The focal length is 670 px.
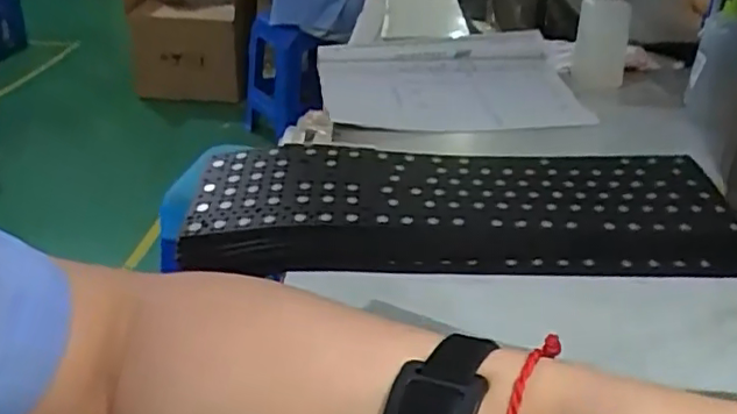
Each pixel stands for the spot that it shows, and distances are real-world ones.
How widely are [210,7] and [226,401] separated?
7.174 feet

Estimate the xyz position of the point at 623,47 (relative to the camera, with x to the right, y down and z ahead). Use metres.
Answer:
(0.348, -0.219, 0.907)

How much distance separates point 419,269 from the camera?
48.0cm

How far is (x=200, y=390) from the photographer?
0.313m

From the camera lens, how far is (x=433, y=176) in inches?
22.18

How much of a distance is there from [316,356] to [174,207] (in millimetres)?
1113

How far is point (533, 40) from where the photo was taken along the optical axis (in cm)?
86.7

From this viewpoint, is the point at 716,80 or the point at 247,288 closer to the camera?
the point at 247,288

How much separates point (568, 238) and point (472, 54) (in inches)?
16.19

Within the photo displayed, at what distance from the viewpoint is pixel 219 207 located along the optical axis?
20.48 inches

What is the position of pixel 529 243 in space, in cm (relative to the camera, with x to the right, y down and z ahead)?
(11.9, 2.7, 50.0)

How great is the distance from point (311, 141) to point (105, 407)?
0.326 meters

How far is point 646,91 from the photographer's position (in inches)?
33.60

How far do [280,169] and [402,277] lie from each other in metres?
0.150

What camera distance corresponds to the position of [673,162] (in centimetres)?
60.4

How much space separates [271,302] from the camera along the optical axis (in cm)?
32.4

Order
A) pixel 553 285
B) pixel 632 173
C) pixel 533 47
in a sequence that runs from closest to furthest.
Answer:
1. pixel 553 285
2. pixel 632 173
3. pixel 533 47

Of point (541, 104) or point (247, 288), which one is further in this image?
point (541, 104)

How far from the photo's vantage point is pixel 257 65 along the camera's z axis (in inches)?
91.88

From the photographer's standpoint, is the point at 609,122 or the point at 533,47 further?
the point at 533,47

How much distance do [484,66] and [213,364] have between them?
2.121 ft

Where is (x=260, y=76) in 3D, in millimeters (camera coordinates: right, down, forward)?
(-384, -465, 2370)

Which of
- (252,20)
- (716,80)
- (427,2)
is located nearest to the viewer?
(716,80)
